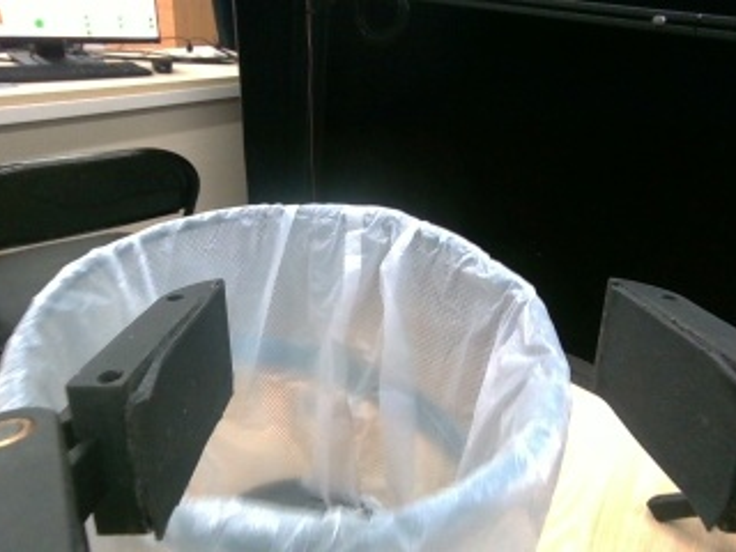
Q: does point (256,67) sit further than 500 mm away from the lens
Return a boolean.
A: true
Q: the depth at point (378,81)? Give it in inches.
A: 58.2 in
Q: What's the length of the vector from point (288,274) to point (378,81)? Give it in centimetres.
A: 128.4 cm
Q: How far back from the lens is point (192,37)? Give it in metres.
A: 2.146 m
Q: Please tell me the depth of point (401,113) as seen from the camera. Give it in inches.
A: 57.5 in
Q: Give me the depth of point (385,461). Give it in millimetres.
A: 387 mm
